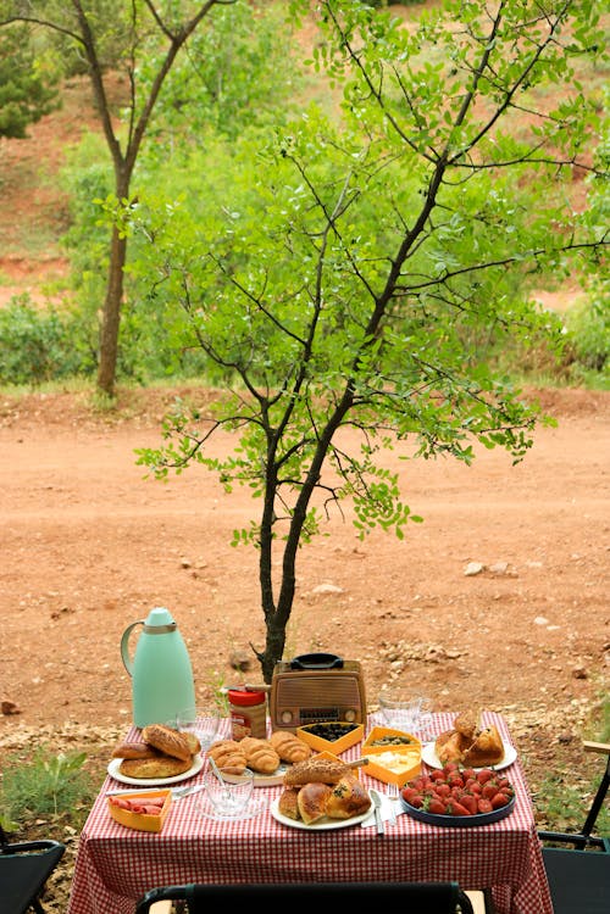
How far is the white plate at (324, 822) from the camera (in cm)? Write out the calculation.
Edge pixels: (269, 809), (371, 816)
Actual span ≈ 23.0 cm
Span in the image = √((371 - 269)² + (816 - 809)²) = 102 px
Focal length ≈ 1120 px
Distance from the camera = focal length · actual span / span in the image = 1120 · 23.0 / 102 = 252.5 cm
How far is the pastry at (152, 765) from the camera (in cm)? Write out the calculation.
Edge pixels: (119, 768), (193, 762)
Actual span ≈ 18.7 cm
Span in the image = √((193 - 119)² + (768 - 762)²) = 74 px
Distance from the camera = focal length · actual span / span in the image = 1120 · 18.7 / 74 = 283.0 cm
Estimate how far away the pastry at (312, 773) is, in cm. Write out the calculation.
Edge pixels: (285, 774), (348, 770)
Actual span ≈ 14.9 cm
Span in the image = √((348 - 285)² + (774 - 770)²) = 63 px
Distance from the camera = focal length · actual span / span in the image = 1120 · 14.9 / 63 = 264.9 cm
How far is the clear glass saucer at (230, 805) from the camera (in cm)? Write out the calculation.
Edge pixels: (197, 806), (264, 807)
Actual span ≈ 15.8 cm
Span in the image = √((264 - 197)² + (807 - 806)²) = 67 px
Distance from the camera = focal length · actual span / span in the image = 1120 · 15.8 / 67 = 264.1 cm
